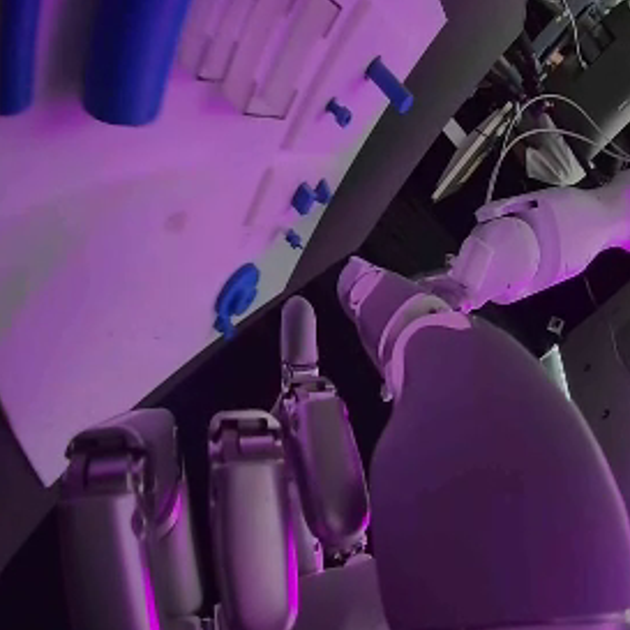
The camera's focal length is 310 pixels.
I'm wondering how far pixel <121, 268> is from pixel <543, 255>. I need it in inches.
Roughly 17.9 in in a straight line.
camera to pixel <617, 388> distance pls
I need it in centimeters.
It's 169.0 cm away.
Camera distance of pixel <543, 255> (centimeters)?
The depth is 34.3 cm.
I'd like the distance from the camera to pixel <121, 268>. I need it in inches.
The depth is 7.2 in.
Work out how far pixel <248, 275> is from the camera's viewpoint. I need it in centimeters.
The camera is 34.7 cm from pixel <248, 275>.
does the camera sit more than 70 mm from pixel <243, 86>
Yes.
